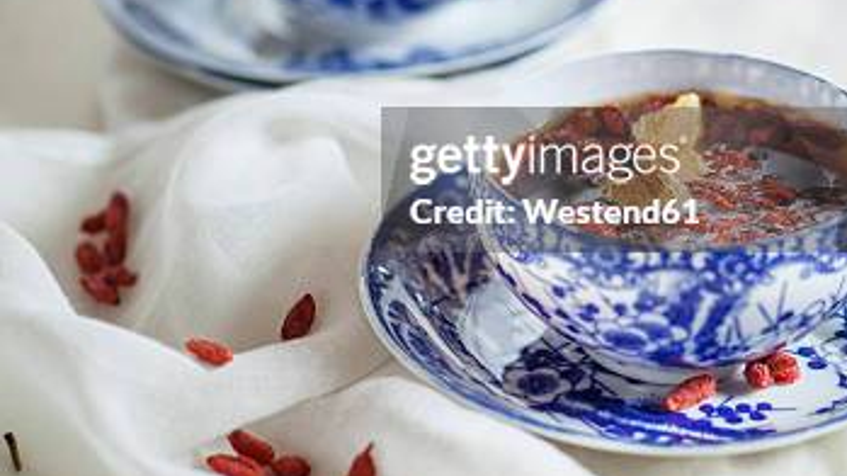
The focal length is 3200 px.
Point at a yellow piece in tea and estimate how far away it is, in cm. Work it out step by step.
Position in the image: (666, 151)
Endpoints: (639, 205), (695, 93)
Apparent span = √((695 - 639)² + (205 - 93)²) = 125 px
Physical span ≈ 2.9 cm
Depth = focal length × physical span / apparent span = 3200 × 2.9 / 125 = 74.2 cm
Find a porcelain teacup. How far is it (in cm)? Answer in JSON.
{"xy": [709, 280], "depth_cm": 69.2}
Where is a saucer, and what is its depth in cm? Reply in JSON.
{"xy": [624, 409], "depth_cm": 71.2}
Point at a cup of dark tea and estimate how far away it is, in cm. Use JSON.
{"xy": [700, 207], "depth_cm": 71.7}
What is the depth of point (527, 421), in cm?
69.9
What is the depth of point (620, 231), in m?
0.705
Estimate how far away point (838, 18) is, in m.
0.951
